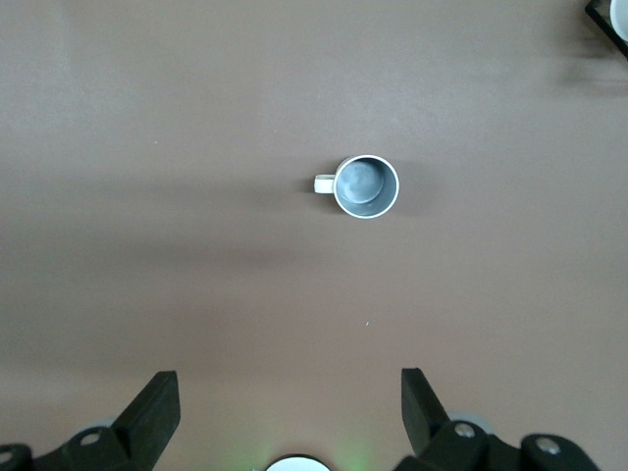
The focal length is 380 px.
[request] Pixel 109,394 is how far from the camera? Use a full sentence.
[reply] The estimated depth of pixel 109,394 from the camera is 692 mm.
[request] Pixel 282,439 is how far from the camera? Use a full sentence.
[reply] The estimated depth of pixel 282,439 from the camera is 704 mm.
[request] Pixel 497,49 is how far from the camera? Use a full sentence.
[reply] The estimated depth of pixel 497,49 from the camera is 526 mm.
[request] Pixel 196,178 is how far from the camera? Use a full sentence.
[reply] The estimated depth of pixel 196,178 from the camera is 587 mm.
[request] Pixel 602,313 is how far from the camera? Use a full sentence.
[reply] The estimated depth of pixel 602,313 from the camera is 620 mm.
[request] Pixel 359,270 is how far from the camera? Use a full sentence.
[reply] The estimated depth of pixel 359,270 from the camera is 616 mm.
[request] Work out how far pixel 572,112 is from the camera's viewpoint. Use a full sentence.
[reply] Pixel 572,112 appears at a camera distance of 543 mm.
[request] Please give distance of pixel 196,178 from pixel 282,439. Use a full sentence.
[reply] The distance separating pixel 196,178 and pixel 282,439 is roughly 498 mm.
